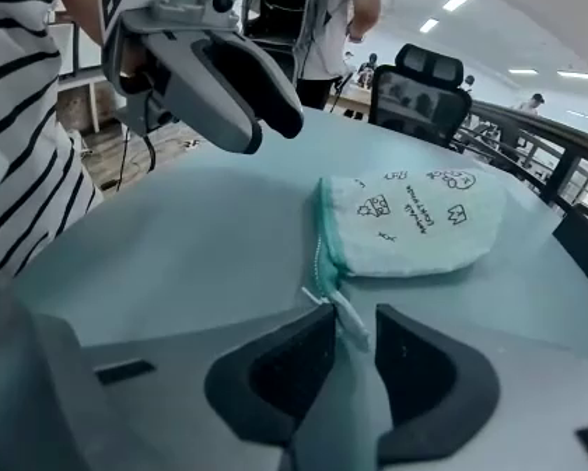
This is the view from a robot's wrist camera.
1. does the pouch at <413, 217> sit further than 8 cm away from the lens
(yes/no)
yes
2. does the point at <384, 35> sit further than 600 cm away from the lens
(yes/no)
no
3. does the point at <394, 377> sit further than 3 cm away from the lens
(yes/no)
yes
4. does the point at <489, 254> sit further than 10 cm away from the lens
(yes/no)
yes
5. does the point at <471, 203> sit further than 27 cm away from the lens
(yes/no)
no
